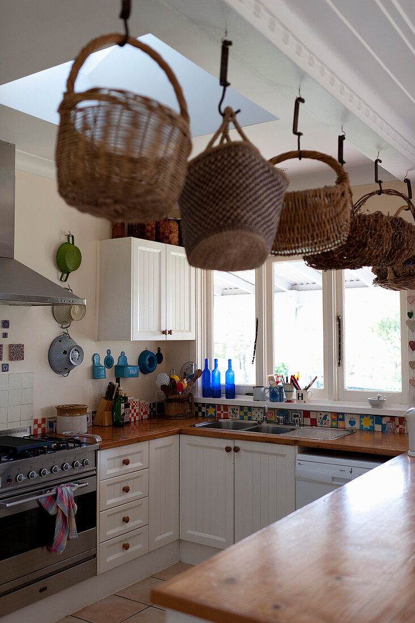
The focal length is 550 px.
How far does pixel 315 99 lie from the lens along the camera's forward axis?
86.5 inches

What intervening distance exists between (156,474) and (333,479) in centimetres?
119

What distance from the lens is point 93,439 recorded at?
337cm

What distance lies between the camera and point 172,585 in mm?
1359

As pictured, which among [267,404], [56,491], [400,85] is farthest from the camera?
[267,404]

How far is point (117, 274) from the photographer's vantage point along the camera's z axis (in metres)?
4.06

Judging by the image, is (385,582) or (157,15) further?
(157,15)

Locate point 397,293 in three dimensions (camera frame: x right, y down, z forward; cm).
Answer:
(136, -13, 392)

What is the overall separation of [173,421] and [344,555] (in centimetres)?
282

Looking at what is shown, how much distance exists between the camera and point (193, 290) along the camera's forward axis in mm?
4566

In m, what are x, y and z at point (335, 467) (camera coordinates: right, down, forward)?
(0.76, 0.93, 3.25)

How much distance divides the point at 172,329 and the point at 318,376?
1198 millimetres

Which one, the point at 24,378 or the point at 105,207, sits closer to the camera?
the point at 105,207

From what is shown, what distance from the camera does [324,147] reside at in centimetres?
347

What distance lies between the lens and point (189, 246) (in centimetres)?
134

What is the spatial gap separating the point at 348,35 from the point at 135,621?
3.07 meters

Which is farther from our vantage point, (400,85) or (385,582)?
(400,85)

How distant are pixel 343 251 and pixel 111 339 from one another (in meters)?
2.45

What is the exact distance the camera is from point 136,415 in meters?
4.28

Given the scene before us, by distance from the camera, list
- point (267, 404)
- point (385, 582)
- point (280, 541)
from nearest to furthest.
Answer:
point (385, 582)
point (280, 541)
point (267, 404)

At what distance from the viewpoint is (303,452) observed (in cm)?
347

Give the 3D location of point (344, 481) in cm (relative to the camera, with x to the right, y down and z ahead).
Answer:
(81, 100, 323)

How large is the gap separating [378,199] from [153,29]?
7.73ft
